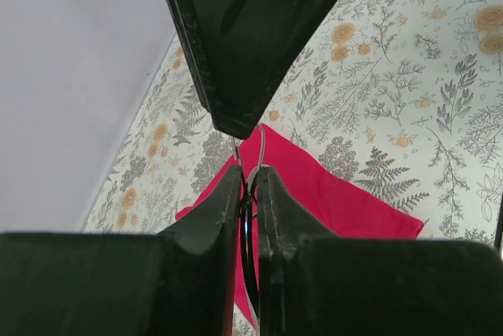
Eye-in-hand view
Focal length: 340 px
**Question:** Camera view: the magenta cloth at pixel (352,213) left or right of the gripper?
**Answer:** right

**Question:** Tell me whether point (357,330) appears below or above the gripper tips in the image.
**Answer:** below

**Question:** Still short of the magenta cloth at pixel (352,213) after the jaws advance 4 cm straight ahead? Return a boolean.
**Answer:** true

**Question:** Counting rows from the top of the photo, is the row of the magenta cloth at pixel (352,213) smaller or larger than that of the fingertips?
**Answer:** larger

